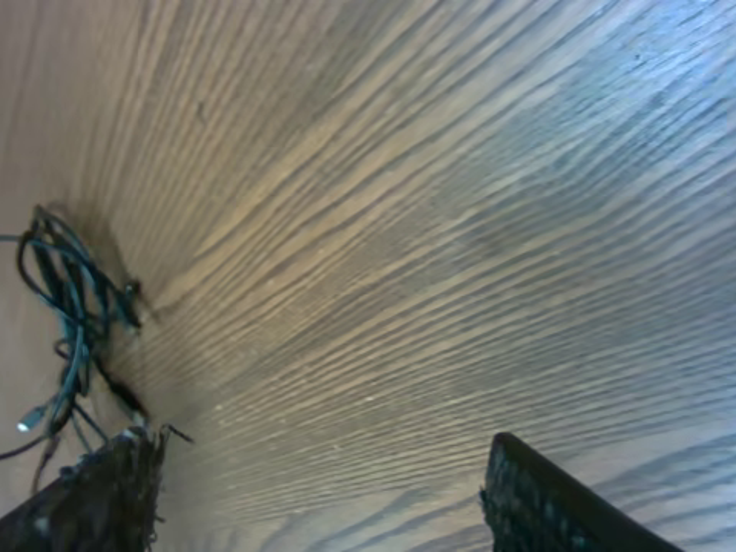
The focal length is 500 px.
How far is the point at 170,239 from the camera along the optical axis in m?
0.297

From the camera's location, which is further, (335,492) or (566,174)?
(335,492)

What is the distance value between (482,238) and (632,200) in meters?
0.048

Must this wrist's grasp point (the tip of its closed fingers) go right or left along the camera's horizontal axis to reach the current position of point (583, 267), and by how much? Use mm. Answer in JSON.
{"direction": "right", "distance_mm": 76}

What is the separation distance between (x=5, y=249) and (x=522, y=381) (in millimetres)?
522

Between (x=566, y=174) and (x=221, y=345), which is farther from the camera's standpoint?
(x=221, y=345)

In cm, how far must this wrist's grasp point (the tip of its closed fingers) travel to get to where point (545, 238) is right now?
10.9

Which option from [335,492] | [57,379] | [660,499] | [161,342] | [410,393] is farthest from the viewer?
[57,379]

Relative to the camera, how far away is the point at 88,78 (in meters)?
0.303

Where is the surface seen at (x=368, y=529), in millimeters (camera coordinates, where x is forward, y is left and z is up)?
(262, 0, -133)

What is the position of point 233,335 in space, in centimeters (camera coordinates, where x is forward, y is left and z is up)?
(28.4, 7.8, -3.4)

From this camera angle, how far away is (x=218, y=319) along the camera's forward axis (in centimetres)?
28.9

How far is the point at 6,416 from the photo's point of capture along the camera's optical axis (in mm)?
656

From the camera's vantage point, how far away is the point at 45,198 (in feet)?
1.281

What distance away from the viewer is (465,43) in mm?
165

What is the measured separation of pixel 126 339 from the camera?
0.369 m

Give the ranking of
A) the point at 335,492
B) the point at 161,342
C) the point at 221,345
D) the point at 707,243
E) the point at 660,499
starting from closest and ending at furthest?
the point at 707,243 < the point at 660,499 < the point at 335,492 < the point at 221,345 < the point at 161,342

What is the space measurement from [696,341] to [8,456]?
2.910 ft

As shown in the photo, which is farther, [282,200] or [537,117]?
[282,200]

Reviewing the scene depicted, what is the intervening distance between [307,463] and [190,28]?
23.7 centimetres

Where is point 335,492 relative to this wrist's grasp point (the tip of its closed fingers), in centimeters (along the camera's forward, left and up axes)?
(17.5, 1.1, -8.4)

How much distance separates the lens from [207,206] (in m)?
0.266

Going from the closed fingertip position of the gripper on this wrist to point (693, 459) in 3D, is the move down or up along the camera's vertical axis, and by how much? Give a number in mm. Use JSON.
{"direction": "down", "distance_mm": 22}

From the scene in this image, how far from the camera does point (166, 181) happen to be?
11.16 inches

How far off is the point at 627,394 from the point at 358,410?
0.391ft

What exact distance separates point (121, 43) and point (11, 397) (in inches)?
21.88

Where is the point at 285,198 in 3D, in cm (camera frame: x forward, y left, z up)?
(23.1, 3.9, 3.6)
